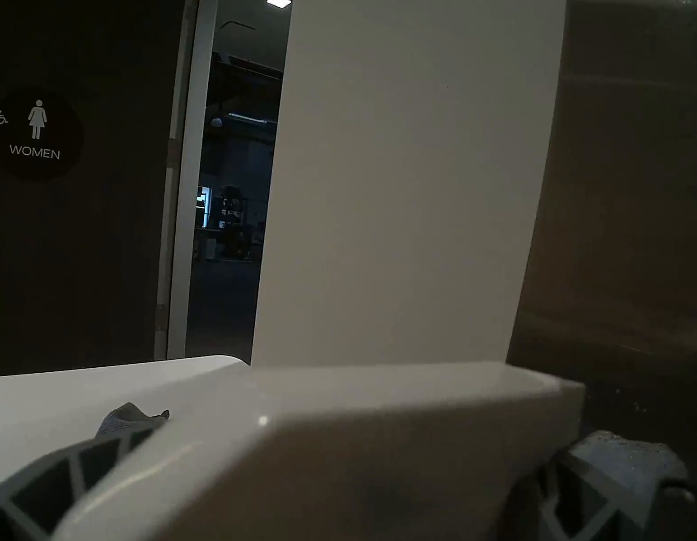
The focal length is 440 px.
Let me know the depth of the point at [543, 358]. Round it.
15 cm or so.
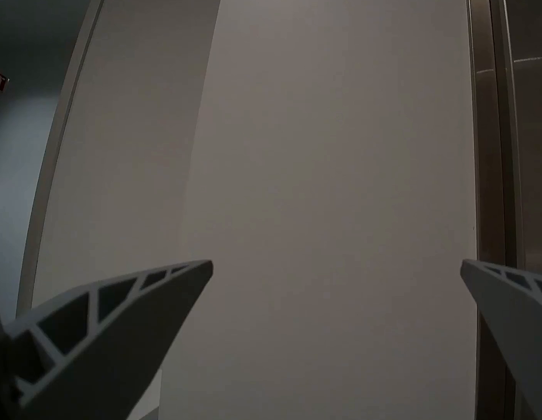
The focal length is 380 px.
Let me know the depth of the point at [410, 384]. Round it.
30 cm or so.
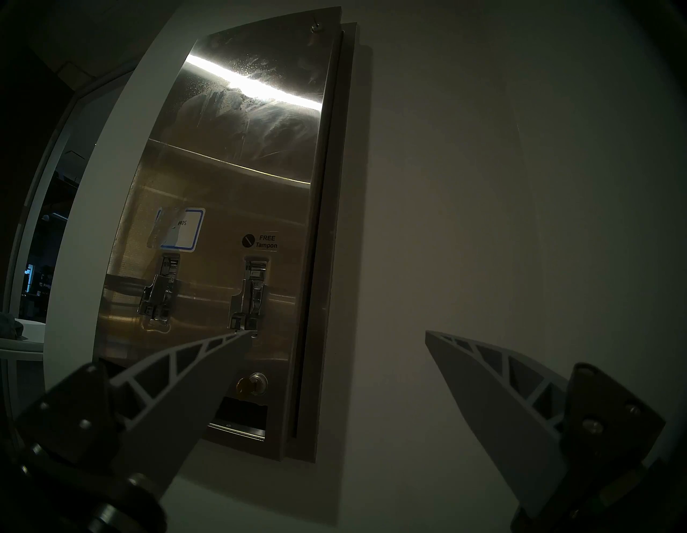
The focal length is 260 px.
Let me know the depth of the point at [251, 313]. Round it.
27 cm or so.
